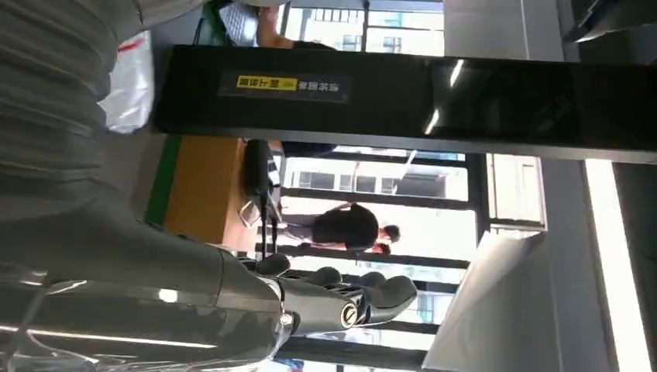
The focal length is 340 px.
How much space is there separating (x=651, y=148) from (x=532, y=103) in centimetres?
17.0

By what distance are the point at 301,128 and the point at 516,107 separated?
32.1 centimetres

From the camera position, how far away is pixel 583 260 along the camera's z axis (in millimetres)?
2407

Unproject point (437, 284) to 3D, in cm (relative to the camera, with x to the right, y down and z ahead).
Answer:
(96.5, 85.5, 296.3)

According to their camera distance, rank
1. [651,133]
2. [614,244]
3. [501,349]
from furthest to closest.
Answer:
[501,349] → [614,244] → [651,133]

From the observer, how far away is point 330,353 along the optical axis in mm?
2798

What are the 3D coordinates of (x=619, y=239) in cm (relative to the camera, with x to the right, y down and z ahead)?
(143.6, 25.4, 163.6)

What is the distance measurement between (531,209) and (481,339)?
1270mm

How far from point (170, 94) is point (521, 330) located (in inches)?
107.51

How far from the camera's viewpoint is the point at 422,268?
3028 mm

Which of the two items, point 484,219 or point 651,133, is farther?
point 484,219

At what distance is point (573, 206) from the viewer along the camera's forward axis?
2536 mm

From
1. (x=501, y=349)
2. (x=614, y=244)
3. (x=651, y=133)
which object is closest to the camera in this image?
(x=651, y=133)

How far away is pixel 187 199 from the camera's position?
0.625m

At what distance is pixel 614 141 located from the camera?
47.5 centimetres

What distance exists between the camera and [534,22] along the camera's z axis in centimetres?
296.1

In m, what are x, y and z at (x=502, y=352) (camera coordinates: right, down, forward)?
(1.235, 1.164, 2.357)

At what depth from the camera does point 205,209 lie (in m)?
0.618

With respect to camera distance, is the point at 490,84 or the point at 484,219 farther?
the point at 484,219

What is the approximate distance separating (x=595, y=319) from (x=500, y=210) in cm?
104.7

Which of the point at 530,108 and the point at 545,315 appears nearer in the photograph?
the point at 530,108

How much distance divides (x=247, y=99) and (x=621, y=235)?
1.949 meters

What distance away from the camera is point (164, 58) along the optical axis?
52.4cm
